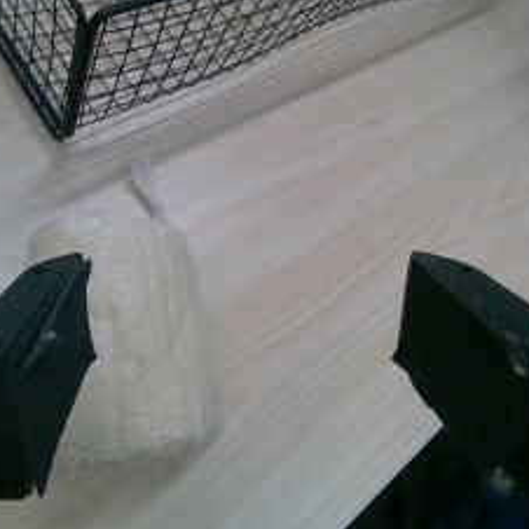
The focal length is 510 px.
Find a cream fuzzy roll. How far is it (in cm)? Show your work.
Location: (146, 410)
Edges: (112, 218), (142, 462)
Size in pixels = sqrt((142 - 112)^2 + (462 - 218)^2) = 246 px
Physical size ≈ 7.5 cm
Distance = focal length * physical size / size in pixels = 510 * 7.5 / 246 = 15.5 cm
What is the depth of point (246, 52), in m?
0.28
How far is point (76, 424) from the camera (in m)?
0.14
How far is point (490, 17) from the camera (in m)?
0.38
